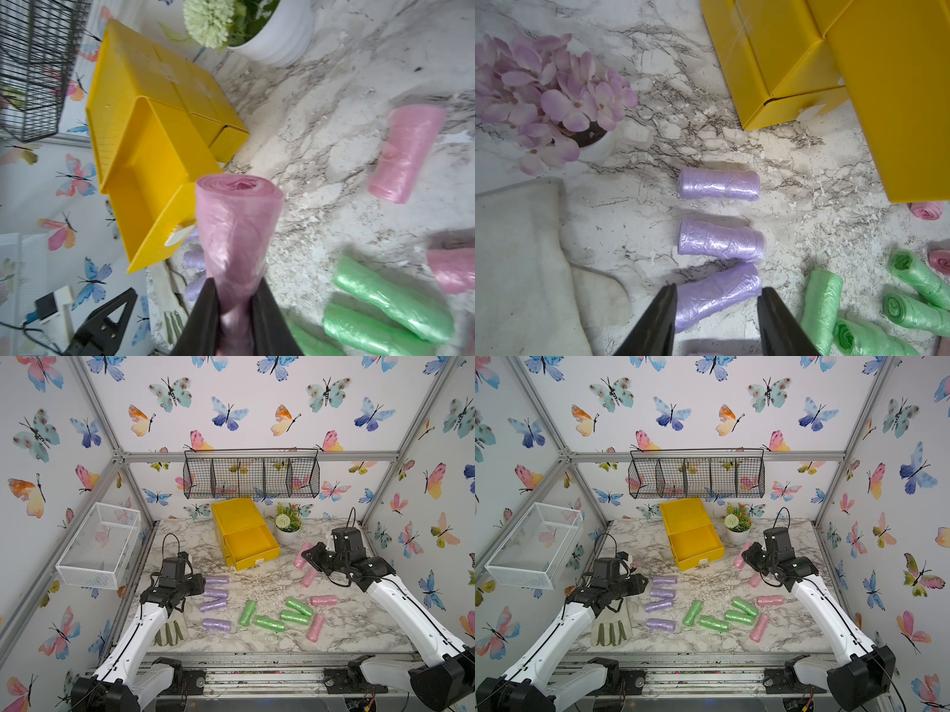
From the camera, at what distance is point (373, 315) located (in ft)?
0.87

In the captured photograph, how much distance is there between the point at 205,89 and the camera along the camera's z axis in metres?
0.39

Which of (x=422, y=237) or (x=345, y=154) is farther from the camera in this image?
(x=345, y=154)

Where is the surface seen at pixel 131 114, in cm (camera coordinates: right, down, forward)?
(-13.8, -7.7, 25.1)

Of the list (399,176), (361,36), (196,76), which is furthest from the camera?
(196,76)

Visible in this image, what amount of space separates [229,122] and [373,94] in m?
0.22

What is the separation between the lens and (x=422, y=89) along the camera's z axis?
0.802ft

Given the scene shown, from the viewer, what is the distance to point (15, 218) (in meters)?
0.56

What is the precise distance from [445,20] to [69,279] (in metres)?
0.97

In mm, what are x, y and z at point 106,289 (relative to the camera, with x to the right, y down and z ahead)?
(-453, 355, 668)

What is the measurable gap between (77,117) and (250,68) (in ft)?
1.90

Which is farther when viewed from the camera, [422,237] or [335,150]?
[335,150]

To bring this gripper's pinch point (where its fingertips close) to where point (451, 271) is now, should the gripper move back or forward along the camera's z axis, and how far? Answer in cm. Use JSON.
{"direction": "forward", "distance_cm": 10.5}

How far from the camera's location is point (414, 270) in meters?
0.24

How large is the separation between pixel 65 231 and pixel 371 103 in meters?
0.87

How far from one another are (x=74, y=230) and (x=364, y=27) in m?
0.89

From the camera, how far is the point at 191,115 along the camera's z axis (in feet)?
0.96

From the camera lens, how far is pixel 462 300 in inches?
8.66

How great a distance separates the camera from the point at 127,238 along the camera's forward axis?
0.30 meters

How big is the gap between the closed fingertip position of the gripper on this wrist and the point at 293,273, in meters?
0.28

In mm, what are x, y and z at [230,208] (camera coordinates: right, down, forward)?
(-3, 10, 72)

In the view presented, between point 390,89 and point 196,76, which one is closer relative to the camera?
point 390,89

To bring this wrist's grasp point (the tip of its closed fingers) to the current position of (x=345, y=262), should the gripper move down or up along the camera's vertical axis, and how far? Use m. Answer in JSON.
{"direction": "down", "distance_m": 0.053}

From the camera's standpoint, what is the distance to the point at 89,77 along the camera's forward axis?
50.3 centimetres

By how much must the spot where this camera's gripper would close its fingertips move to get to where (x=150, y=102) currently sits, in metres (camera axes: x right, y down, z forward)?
(-0.104, -0.137, 0.143)

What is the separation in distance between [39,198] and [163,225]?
0.66 m

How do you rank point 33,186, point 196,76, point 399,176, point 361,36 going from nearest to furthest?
point 399,176 < point 361,36 < point 196,76 < point 33,186
